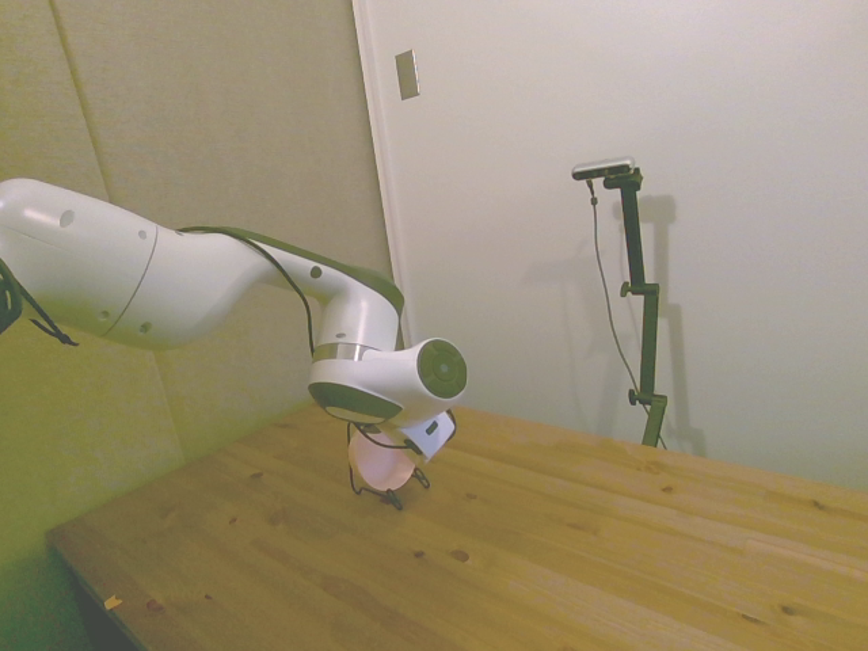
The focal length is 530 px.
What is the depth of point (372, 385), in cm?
58.5
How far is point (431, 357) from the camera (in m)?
0.59
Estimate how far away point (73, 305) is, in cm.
40.9
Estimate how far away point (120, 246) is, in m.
0.41
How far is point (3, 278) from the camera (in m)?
0.35
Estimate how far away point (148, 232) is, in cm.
43.9
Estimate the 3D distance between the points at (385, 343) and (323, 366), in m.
0.08
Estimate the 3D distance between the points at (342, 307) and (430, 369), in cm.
12.9
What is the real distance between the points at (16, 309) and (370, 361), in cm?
31.6
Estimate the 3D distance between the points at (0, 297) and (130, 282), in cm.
8.4
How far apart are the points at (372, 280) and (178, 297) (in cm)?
23.5
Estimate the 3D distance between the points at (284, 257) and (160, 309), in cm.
14.9
